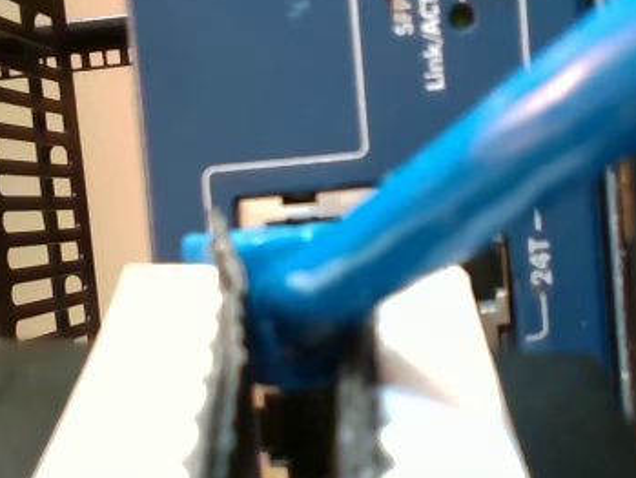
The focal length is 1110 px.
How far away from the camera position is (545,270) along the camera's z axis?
108mm

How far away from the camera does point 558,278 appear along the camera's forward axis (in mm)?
108

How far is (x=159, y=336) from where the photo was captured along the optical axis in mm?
95

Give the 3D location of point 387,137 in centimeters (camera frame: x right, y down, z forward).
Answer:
(0.7, -1.0, 11.1)

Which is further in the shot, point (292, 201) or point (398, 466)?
point (292, 201)

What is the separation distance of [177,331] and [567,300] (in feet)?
0.125

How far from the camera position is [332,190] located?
11.2 centimetres

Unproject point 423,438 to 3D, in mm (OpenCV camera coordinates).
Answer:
(8, 15, 81)

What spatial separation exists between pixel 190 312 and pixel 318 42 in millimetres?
30

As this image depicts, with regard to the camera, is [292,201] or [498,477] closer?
[498,477]

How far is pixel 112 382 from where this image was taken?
8.8 centimetres

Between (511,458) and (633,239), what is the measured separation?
0.092ft

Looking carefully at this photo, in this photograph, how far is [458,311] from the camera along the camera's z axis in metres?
0.101

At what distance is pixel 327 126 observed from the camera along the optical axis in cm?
11.1

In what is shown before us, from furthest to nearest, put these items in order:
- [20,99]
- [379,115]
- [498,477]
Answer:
[20,99]
[379,115]
[498,477]

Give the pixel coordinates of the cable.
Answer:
[533,108]

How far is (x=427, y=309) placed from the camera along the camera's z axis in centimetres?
10.1
